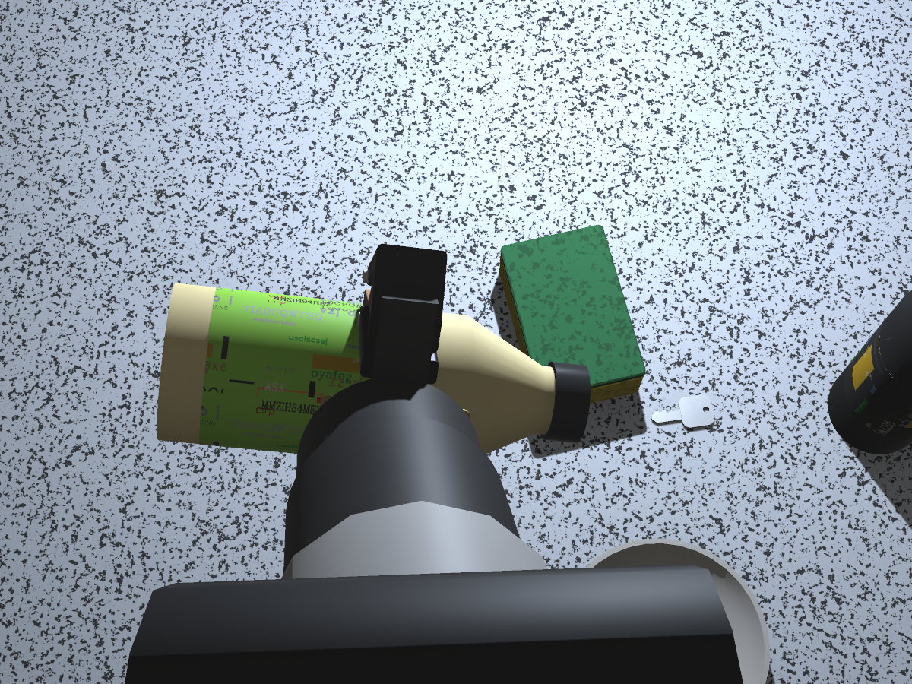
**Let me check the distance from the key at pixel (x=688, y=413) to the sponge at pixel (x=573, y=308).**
It comes to 0.100 m.

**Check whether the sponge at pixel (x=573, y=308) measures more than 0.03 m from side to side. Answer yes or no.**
yes

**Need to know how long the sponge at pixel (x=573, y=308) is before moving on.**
around 0.108 m

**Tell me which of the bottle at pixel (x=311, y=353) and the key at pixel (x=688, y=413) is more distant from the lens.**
The more distant is the key.

